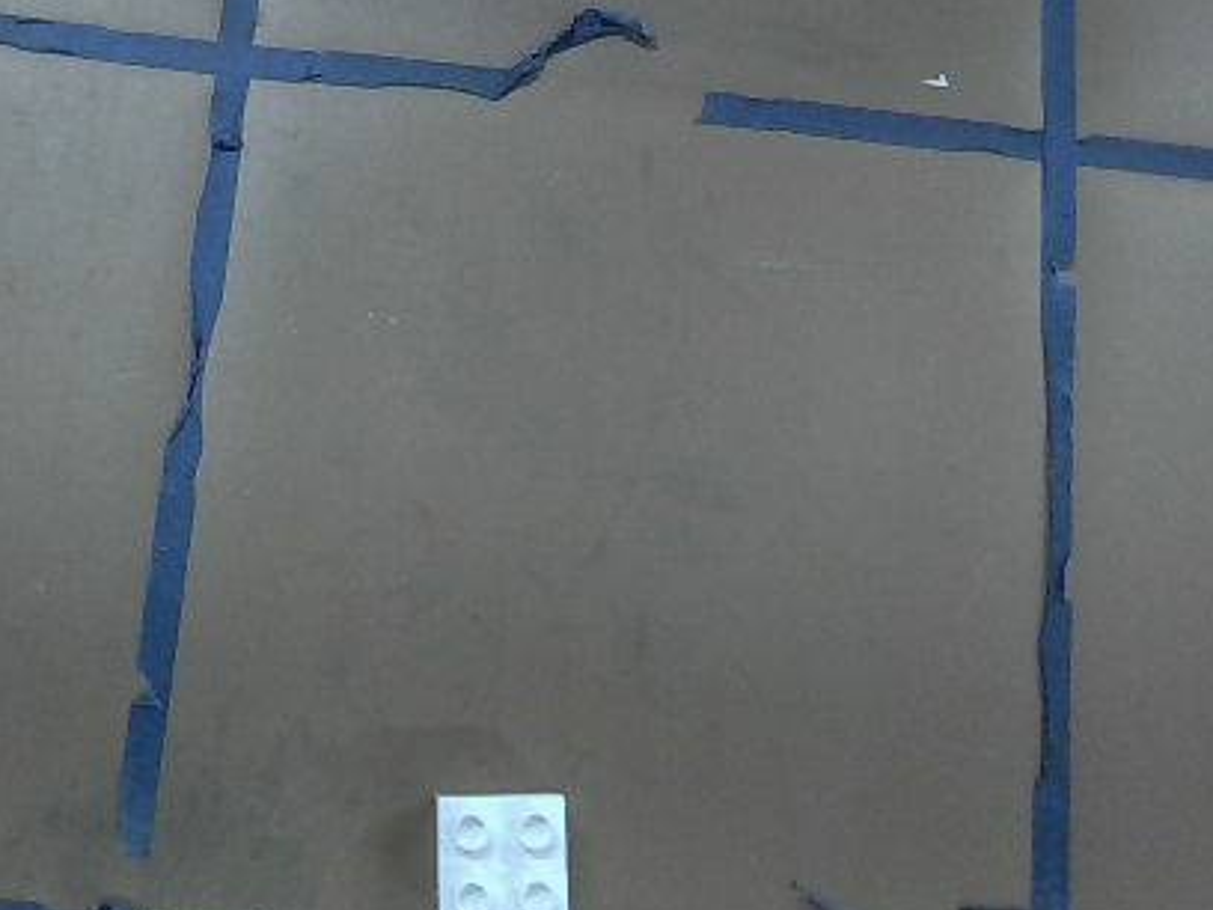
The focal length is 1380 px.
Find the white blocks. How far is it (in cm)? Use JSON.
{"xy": [509, 857], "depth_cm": 33.7}
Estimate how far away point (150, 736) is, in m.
0.359
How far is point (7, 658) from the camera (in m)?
0.361
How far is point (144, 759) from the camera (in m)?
0.358
